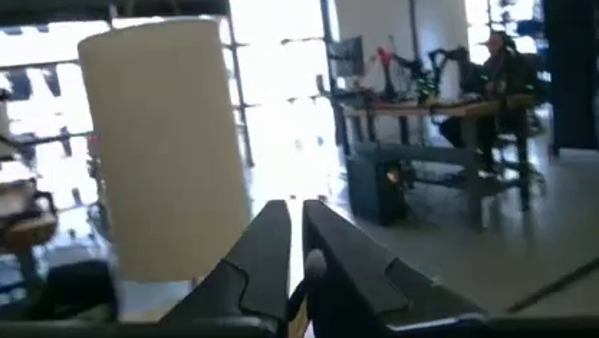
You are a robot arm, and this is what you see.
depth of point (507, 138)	3.52 m.
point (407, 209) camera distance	3.66 m.
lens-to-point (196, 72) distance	0.44 m.
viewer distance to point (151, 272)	0.44 m.
